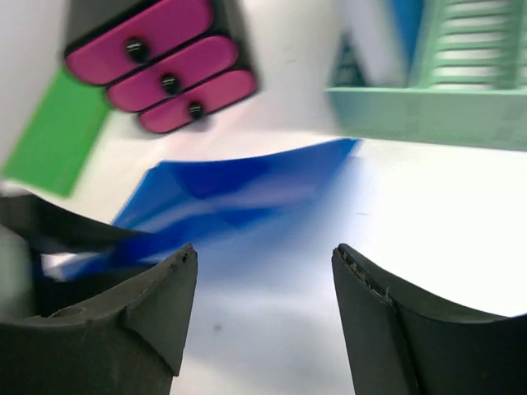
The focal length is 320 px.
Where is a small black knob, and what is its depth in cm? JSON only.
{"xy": [137, 51], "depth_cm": 34.3}
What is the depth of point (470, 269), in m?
0.29
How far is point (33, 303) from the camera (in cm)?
15.9
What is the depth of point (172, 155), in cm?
48.7
